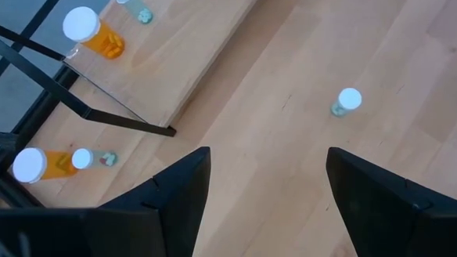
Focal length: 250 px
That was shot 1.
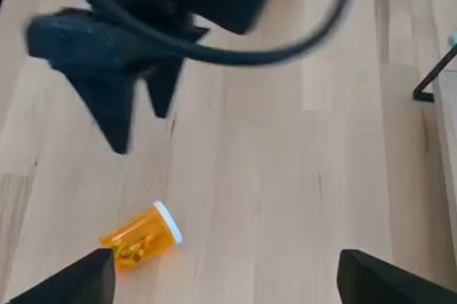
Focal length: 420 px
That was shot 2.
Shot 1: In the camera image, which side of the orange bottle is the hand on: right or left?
right
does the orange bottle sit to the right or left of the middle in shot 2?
left
